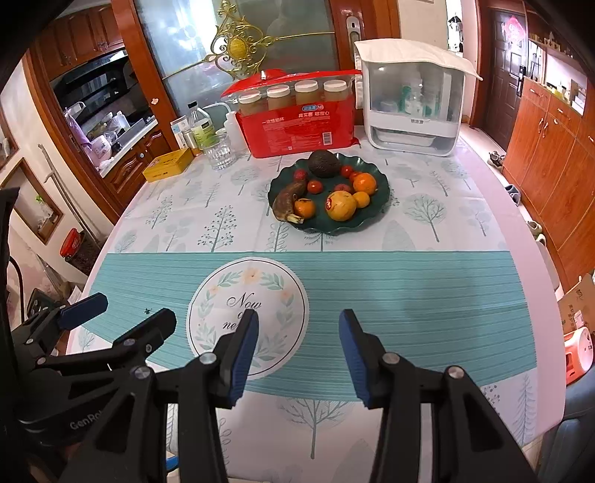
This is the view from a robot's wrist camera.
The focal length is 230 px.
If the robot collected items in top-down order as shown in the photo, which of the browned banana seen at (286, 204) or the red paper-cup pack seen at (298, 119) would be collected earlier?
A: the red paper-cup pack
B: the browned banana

A

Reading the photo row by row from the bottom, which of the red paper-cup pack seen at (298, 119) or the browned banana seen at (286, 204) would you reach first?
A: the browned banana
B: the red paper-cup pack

A

